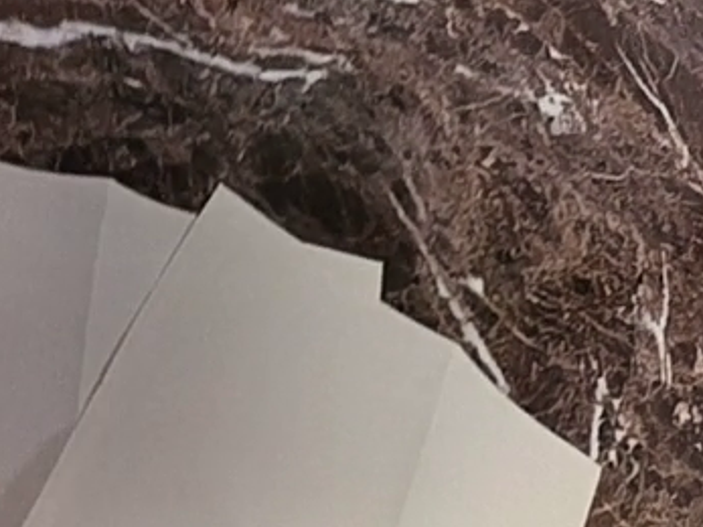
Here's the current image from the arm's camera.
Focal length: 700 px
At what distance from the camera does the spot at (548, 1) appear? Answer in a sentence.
The distance from the camera to the spot at (548, 1) is 34.0 centimetres.

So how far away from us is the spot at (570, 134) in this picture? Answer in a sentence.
The spot at (570, 134) appears at a camera distance of 31.3 centimetres.

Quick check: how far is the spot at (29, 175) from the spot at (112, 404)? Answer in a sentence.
The distance of the spot at (29, 175) from the spot at (112, 404) is about 6.5 centimetres.

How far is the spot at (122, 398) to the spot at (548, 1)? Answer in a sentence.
The distance separating the spot at (122, 398) and the spot at (548, 1) is roughly 29.1 centimetres.

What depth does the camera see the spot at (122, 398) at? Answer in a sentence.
Seen from the camera, the spot at (122, 398) lies at a depth of 17.3 centimetres.

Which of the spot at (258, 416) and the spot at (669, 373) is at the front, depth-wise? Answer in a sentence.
The nearer to the camera, of the spot at (258, 416) and the spot at (669, 373), is the spot at (258, 416).

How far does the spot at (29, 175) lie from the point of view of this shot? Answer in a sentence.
Along the camera's viewing axis, the spot at (29, 175) is 17.3 centimetres out.

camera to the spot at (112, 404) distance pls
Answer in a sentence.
Measured from the camera, the spot at (112, 404) is 17.1 centimetres away.

